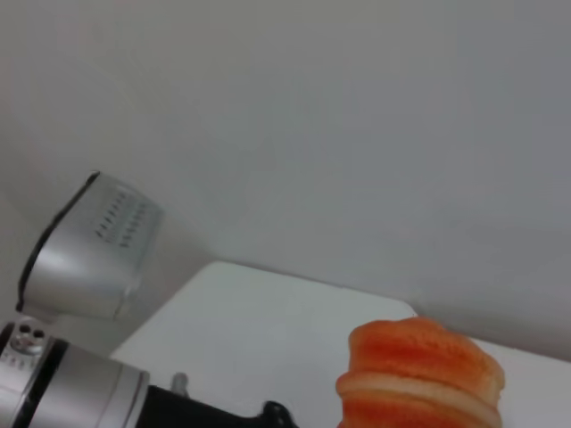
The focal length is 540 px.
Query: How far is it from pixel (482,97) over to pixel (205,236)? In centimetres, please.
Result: 44.7cm.
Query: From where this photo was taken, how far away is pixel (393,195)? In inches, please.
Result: 18.2in.
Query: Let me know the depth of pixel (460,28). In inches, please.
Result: 12.9in.
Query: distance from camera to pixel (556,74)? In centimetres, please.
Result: 31.2cm.
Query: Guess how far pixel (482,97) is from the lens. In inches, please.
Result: 13.8in.
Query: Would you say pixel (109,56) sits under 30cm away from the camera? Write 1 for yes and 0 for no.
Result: 0
